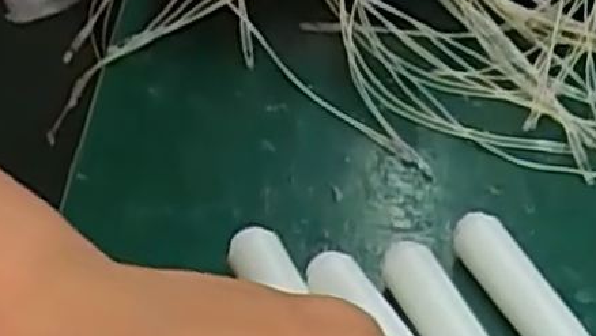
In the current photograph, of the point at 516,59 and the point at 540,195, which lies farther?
the point at 516,59

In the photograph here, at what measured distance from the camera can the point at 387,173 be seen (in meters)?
0.396

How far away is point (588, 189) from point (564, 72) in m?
0.079

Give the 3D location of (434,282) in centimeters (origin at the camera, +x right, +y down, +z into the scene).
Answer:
(4.8, 4.0, 32.5)

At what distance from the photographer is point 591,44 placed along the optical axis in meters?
0.452

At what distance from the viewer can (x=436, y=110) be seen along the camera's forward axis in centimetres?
42.1

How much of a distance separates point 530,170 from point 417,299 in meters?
0.104

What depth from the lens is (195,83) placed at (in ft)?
1.490

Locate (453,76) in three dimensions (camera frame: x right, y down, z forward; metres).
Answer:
(0.073, -0.043, 0.439)

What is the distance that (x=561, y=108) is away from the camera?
0.413 metres

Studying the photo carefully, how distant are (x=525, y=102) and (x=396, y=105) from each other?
59 mm

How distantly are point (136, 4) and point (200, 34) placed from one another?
2.16 inches

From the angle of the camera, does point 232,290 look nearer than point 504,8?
Yes

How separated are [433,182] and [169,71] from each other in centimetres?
14.7

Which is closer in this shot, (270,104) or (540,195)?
(540,195)

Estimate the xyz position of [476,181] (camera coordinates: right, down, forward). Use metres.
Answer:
(0.075, 0.006, 0.390)

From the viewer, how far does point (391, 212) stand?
37.9 cm

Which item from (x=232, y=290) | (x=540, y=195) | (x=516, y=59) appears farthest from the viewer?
(x=516, y=59)

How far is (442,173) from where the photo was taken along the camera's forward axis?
0.396 metres

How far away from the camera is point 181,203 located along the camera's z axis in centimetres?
39.9

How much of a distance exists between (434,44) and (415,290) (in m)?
0.154

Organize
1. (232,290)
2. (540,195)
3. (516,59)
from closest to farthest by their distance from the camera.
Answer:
(232,290) → (540,195) → (516,59)

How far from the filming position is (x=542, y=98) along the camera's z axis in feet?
1.362
